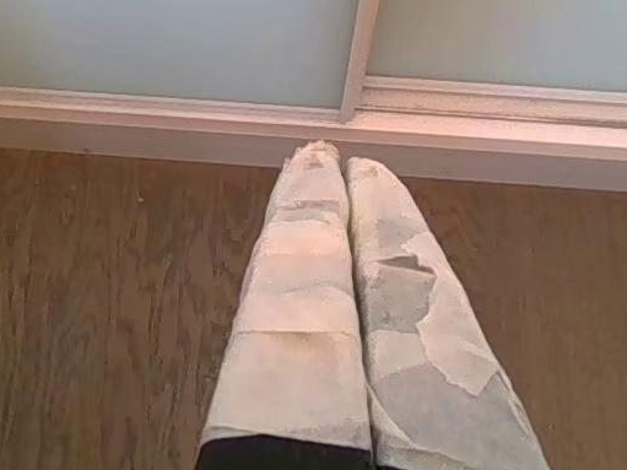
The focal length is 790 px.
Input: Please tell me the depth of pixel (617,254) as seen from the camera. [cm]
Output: Roughly 79.5 centimetres.
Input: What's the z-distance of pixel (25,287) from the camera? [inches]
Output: Roughly 29.1 inches.
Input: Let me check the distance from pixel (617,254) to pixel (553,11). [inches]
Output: Roughly 11.6 inches.
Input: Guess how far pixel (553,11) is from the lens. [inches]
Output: Roughly 23.7 inches.
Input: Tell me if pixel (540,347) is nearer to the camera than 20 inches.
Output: Nope.
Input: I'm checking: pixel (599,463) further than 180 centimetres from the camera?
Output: Nope.
